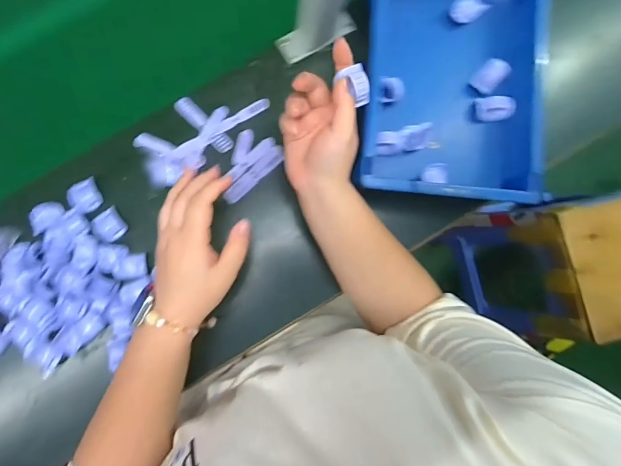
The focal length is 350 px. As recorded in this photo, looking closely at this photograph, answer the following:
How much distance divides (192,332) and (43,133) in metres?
0.53

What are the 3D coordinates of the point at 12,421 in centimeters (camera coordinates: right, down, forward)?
(-40.0, 25.2, 43.1)

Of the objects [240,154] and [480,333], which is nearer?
[480,333]

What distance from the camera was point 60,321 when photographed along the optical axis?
0.41m

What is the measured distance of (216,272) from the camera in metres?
0.32

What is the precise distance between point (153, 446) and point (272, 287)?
0.25 m

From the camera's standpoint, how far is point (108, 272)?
1.393 feet

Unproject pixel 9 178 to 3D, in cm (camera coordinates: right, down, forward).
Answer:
(-50.0, -9.0, 53.3)

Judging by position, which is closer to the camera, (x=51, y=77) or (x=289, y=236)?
(x=289, y=236)

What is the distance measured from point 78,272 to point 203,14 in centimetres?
63.7

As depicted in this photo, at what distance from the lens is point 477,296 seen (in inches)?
43.67

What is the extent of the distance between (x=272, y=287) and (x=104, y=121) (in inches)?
19.75

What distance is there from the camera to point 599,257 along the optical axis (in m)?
0.87

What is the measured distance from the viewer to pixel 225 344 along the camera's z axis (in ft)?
1.62

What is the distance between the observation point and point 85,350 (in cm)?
42.1

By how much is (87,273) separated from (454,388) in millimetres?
423

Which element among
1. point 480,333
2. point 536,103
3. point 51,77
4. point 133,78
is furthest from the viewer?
point 133,78

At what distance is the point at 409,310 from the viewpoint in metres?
0.41

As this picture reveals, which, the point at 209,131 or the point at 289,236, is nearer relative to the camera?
the point at 209,131

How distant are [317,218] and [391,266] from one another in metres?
0.10

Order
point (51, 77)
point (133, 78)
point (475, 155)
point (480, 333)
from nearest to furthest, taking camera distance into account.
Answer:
point (480, 333) < point (475, 155) < point (51, 77) < point (133, 78)

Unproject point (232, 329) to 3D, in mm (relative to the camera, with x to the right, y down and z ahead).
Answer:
(-114, 140, 499)

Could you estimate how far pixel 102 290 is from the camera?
423 millimetres
